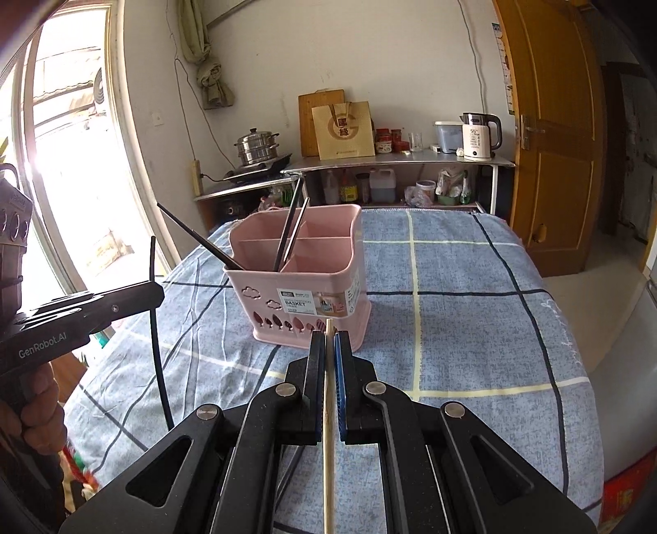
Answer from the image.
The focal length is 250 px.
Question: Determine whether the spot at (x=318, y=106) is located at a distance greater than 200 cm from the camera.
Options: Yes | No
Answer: No

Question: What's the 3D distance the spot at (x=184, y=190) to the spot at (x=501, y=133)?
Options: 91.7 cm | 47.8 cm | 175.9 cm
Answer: 175.9 cm

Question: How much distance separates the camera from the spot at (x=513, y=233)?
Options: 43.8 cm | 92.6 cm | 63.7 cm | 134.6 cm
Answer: 43.8 cm

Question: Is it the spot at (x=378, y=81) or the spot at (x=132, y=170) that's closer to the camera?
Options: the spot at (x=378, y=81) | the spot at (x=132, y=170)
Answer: the spot at (x=132, y=170)

